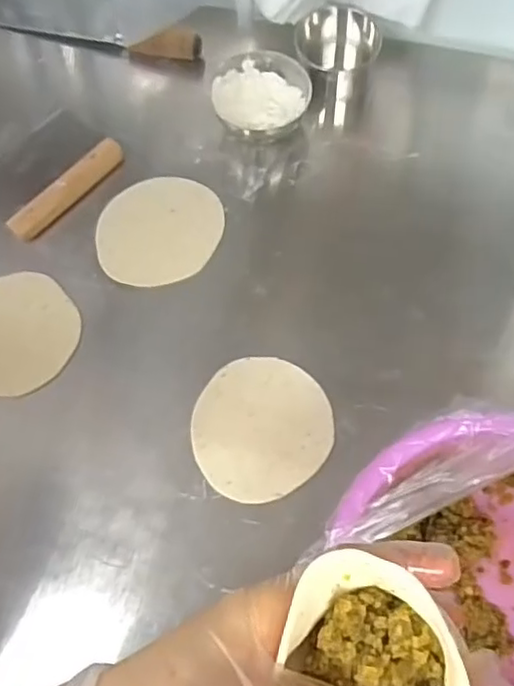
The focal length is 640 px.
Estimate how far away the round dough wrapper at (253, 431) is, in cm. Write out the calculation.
Edge pixels: (261, 356), (261, 504)
Physical size ≈ 14.2 cm
Size in the image = 504 - 356 = 148 px
Depth = focal length × physical size / size in the image = 640 × 14.2 / 148 = 61.4 cm
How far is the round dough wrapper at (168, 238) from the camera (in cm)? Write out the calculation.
Edge pixels: (94, 231), (224, 231)
Physical size ≈ 14.2 cm
Size in the image = 224 - 94 = 130 px
Depth = focal length × physical size / size in the image = 640 × 14.2 / 130 = 69.9 cm
